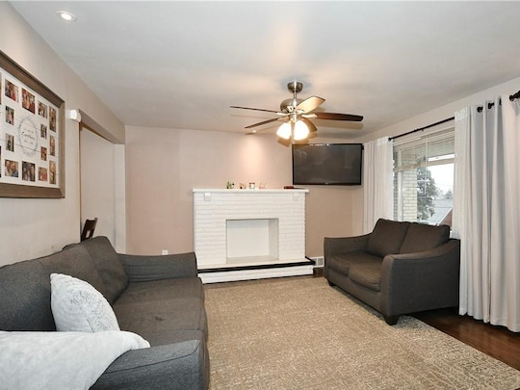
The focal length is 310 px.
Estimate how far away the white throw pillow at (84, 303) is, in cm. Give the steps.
Endpoints: (50, 309), (112, 309)
Real size ≈ 28.3 cm
Size in pixels = 112 − 50 = 62 px
Distance from the camera = focal length × real size ÷ size in pixels = 310 × 28.3 ÷ 62 = 141.5 cm
